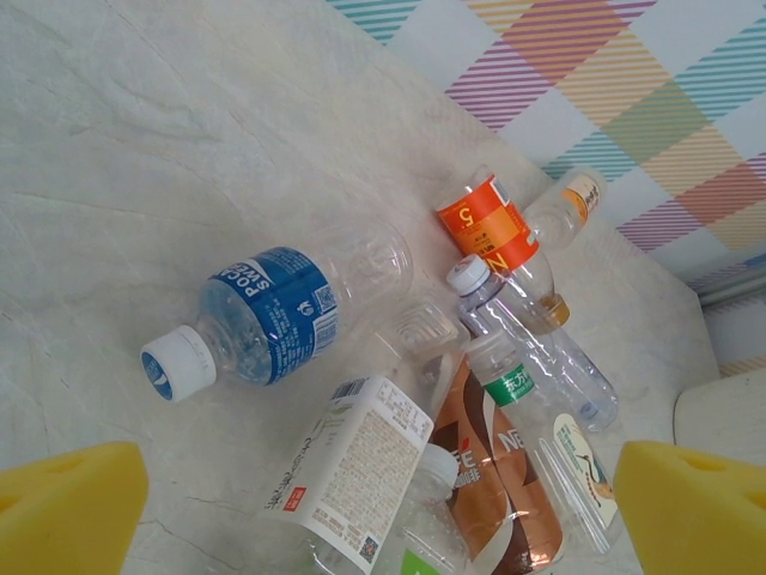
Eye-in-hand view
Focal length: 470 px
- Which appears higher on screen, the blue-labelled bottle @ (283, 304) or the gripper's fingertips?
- The blue-labelled bottle @ (283, 304)
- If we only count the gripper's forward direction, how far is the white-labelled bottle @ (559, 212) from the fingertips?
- 39.3 centimeters
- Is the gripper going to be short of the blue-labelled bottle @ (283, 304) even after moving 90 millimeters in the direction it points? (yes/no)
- Yes
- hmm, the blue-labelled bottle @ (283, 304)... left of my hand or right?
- Left
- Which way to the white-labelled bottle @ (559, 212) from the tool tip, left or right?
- Right
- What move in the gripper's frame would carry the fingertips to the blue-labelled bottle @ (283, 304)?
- Left 4.5 centimeters, down 3.2 centimeters, forward 13.0 centimeters
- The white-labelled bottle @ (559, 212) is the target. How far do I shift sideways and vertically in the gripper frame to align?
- Right 18.6 centimeters, down 6.6 centimeters
